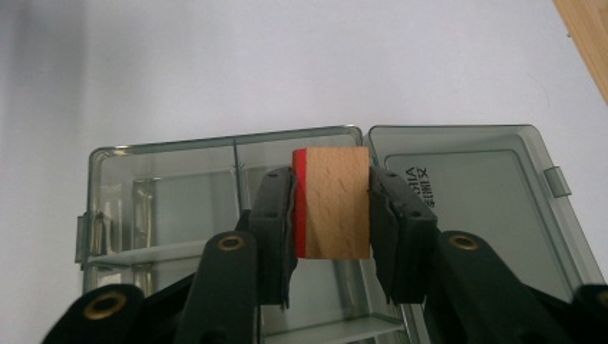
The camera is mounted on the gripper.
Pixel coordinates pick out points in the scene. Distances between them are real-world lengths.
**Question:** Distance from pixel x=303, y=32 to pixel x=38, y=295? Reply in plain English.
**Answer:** It comes to 8.8in.

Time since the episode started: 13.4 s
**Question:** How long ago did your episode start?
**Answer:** 13.4 seconds

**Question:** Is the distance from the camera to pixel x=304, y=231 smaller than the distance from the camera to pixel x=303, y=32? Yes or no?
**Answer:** yes

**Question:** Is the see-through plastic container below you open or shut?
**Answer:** open

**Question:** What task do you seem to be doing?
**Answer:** moving a block over a plastic box

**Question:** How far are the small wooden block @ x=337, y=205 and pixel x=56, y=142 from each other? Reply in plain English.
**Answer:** Estimated: 7.2in.

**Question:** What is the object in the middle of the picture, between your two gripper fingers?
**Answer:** block

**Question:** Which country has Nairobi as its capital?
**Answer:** Kenya

